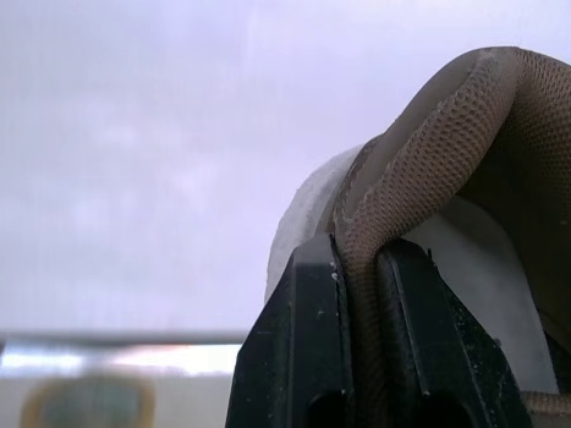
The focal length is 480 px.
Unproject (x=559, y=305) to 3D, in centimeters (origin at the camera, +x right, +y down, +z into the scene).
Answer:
(6.3, 2.1, 10.8)

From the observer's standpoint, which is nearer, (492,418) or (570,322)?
(492,418)

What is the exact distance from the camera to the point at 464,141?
7.8 cm

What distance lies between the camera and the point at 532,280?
11.4 cm

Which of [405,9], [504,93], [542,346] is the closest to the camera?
[504,93]

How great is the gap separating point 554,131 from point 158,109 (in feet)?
1.57

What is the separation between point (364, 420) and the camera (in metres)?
0.07

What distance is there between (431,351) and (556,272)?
0.06m

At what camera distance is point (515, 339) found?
0.11 meters

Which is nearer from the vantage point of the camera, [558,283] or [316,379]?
[316,379]

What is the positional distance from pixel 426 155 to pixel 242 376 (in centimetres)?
4.4

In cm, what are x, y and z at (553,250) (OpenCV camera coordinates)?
(5.9, 0.8, 10.3)

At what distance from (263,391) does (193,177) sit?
504 millimetres

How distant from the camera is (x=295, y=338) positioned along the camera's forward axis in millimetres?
66

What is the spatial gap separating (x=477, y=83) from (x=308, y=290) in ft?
0.14

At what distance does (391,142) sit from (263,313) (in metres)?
0.04

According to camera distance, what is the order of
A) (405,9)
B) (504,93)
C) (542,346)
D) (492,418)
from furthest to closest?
(405,9)
(542,346)
(504,93)
(492,418)

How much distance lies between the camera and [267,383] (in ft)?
0.21

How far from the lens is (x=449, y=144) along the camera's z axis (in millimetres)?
78

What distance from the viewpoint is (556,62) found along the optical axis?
3.33 inches

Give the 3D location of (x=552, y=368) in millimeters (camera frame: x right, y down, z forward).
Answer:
(63, 36, 110)

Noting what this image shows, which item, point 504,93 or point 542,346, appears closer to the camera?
point 504,93

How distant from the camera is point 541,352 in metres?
0.11
